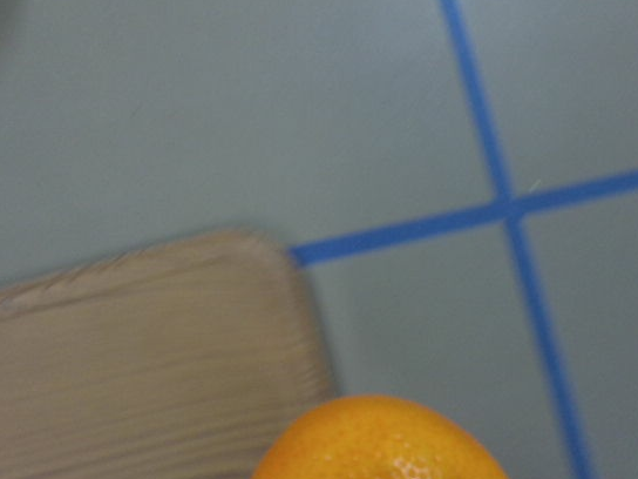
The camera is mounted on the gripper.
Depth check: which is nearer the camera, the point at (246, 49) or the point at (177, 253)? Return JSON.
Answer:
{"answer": "point at (177, 253)"}
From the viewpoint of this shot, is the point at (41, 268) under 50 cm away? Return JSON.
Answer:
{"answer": true}
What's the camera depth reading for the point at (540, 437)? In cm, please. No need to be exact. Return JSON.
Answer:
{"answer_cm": 24}
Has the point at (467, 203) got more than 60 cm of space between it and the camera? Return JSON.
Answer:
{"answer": false}
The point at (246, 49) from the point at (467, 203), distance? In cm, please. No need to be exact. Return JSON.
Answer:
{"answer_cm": 13}
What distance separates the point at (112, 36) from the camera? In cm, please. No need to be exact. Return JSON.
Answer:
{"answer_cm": 26}
